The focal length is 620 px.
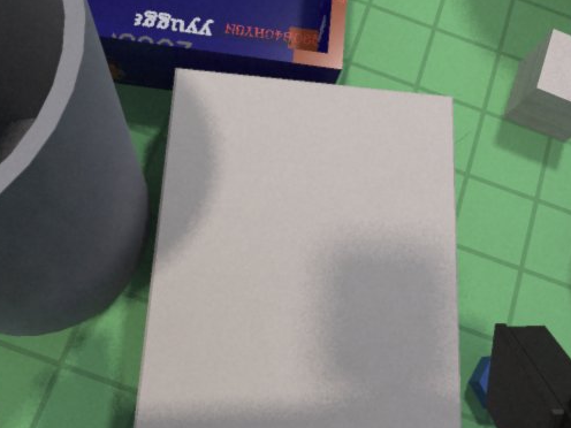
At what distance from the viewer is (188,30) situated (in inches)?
8.55

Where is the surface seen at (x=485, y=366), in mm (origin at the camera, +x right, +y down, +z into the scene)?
(62, 48, 195)

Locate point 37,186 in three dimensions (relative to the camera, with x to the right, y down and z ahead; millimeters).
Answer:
(-37, -4, 93)

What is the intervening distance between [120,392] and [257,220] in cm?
6.8

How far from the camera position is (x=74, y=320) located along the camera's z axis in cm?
18.1

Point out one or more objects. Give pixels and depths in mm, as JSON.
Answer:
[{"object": "box", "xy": [302, 284], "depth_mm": 171}, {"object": "block", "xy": [562, 86], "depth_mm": 205}]

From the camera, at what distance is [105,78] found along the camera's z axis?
0.111m

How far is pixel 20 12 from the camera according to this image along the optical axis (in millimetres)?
139

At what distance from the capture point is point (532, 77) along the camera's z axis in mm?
212

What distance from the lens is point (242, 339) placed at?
0.542ft

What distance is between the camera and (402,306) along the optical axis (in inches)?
6.80

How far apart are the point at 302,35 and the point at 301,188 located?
72mm

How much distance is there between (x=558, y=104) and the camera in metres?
0.207

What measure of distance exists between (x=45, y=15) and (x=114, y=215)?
0.047m
